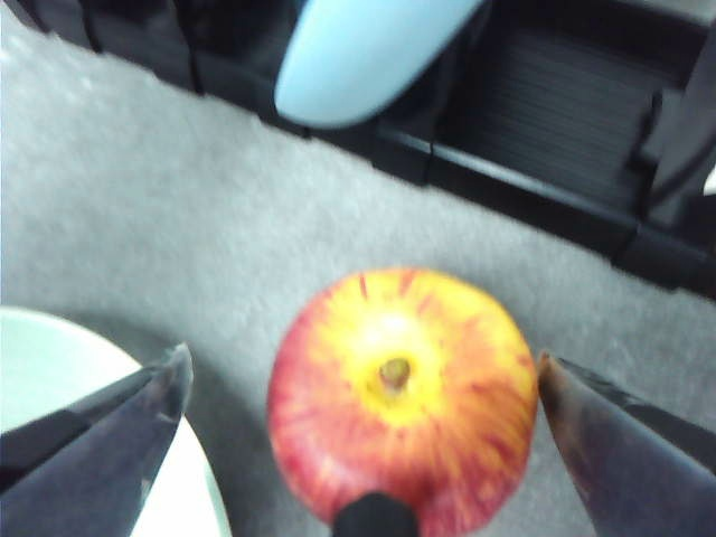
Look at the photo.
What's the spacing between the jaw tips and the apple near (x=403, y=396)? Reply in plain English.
Straight-line range from the fingertips to the apple near (x=403, y=396): 2.3 centimetres.

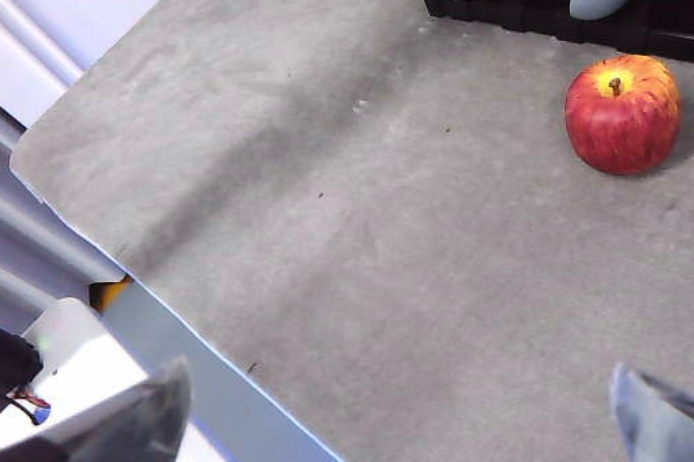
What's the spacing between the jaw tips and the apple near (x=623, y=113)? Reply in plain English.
Straight-line range from the fingertips to the apple near (x=623, y=113): 30.1 centimetres.

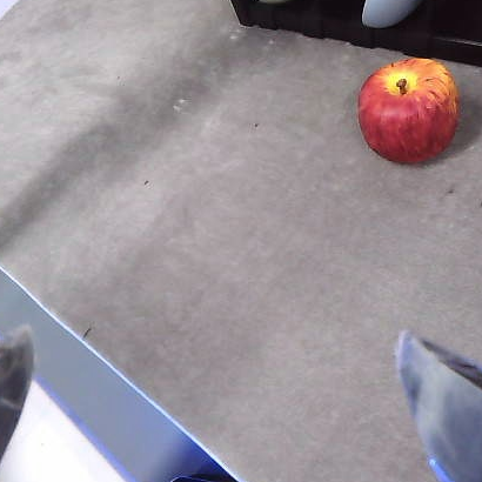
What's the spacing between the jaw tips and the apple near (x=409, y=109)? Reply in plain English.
Straight-line range from the fingertips to the apple near (x=409, y=109): 29.8 centimetres.

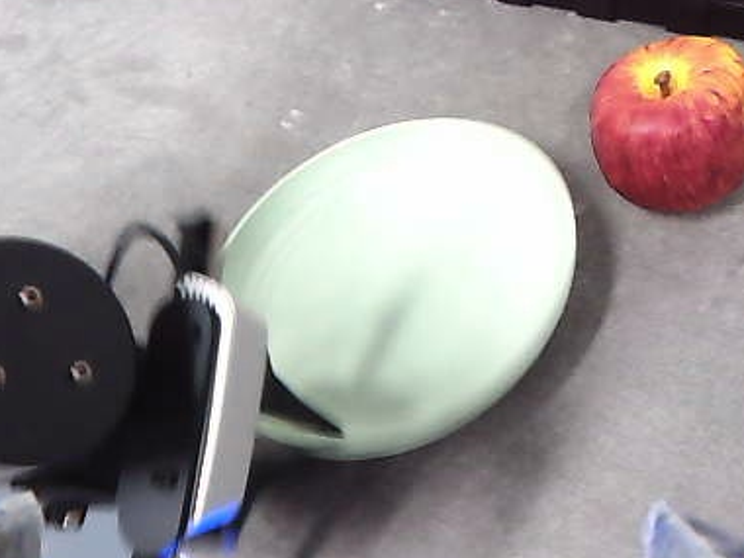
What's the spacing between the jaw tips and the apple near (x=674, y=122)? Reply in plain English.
Straight-line range from the fingertips to the apple near (x=674, y=122): 29.9 centimetres.

